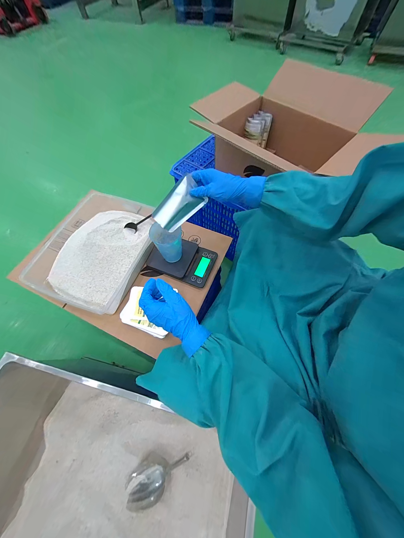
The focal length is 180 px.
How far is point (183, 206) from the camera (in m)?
0.43
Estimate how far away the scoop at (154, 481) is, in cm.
53.4
